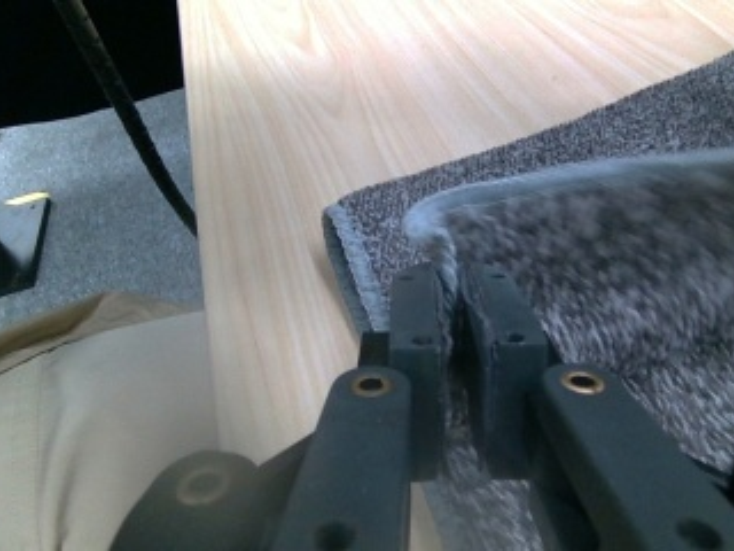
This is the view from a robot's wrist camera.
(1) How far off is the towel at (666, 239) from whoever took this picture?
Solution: Somewhere near 14.2 centimetres.
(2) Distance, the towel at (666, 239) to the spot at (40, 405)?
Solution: I get 25.0 centimetres.
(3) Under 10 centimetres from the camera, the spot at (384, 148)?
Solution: Nope
